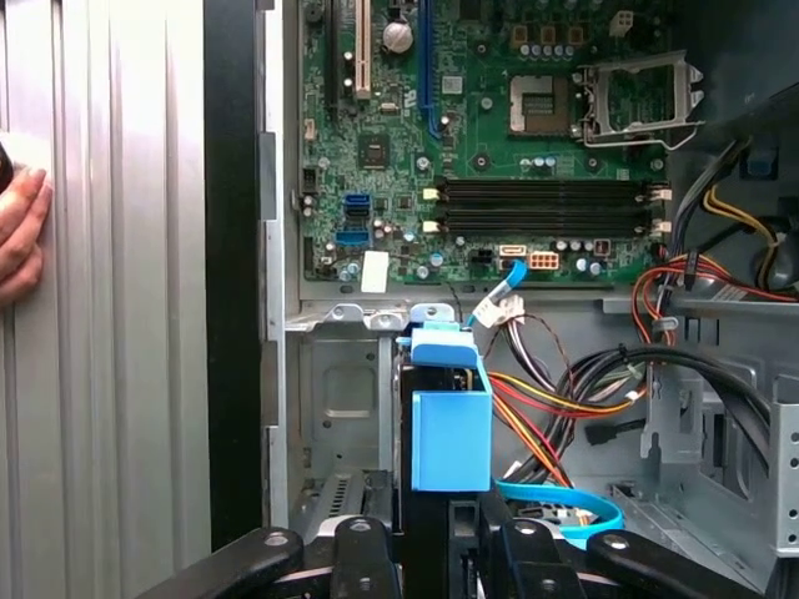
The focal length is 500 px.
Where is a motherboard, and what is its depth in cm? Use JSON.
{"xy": [481, 134], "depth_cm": 32.7}
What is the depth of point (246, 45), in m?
0.17
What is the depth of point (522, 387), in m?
0.28
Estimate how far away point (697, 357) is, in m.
0.27
